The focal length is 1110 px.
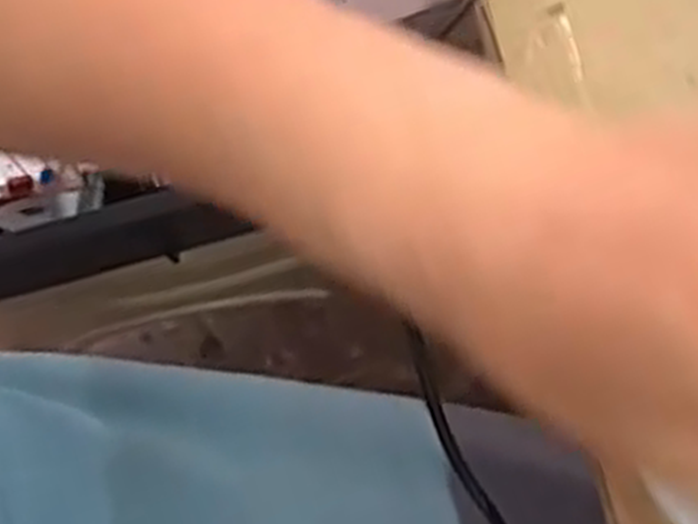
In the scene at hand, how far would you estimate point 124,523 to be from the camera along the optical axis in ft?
1.497

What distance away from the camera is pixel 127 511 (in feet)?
1.498

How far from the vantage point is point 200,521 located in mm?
463

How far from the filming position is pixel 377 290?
0.230 m

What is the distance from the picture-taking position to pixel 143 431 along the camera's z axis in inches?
18.35

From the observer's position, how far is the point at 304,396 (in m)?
0.477

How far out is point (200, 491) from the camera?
1.523 ft

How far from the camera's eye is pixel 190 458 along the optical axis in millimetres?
465

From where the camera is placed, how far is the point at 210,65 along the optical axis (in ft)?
0.794
